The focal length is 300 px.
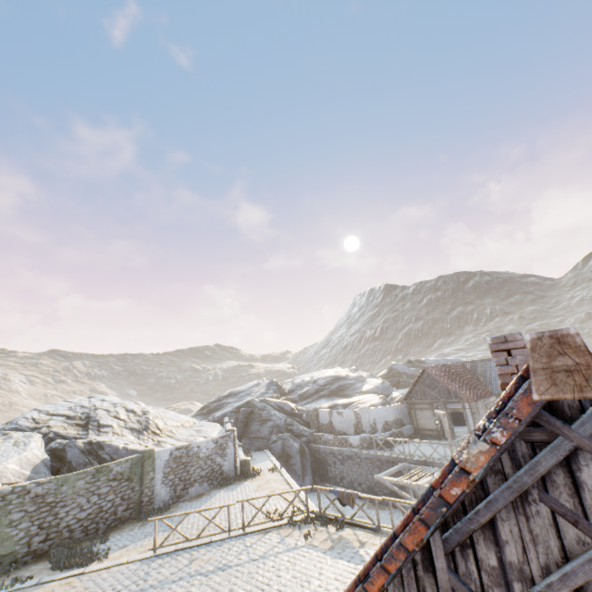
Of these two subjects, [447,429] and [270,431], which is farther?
[270,431]

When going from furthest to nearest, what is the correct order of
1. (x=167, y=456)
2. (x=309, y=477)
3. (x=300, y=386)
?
1. (x=300, y=386)
2. (x=309, y=477)
3. (x=167, y=456)

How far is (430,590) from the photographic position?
2.22 m

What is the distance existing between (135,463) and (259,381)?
2599 cm

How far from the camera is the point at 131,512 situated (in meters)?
15.4

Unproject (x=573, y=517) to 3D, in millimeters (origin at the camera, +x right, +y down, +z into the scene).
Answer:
(1681, 1344, 1796)

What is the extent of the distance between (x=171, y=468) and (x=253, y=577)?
9771 millimetres

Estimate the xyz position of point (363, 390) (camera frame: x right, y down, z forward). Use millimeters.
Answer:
(8958, 12492, 39000)

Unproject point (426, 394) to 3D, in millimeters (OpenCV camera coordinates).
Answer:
(11511, 8664, 26031)

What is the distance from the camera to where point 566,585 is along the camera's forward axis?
1751 mm

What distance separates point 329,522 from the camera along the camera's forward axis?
1256cm

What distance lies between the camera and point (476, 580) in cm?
205

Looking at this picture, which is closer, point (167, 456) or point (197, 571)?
point (197, 571)

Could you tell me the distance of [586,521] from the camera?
1.76 m

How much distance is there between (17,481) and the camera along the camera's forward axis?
46.9 ft

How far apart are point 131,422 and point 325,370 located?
29127mm

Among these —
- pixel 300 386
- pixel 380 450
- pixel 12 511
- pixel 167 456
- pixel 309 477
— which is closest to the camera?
pixel 12 511

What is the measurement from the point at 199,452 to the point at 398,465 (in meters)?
13.2

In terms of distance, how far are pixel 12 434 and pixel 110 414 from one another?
304 inches

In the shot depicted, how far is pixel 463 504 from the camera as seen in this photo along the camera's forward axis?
216 centimetres

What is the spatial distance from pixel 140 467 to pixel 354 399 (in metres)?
25.6

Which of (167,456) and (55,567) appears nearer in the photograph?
(55,567)

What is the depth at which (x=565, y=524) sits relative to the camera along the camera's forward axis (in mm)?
1815
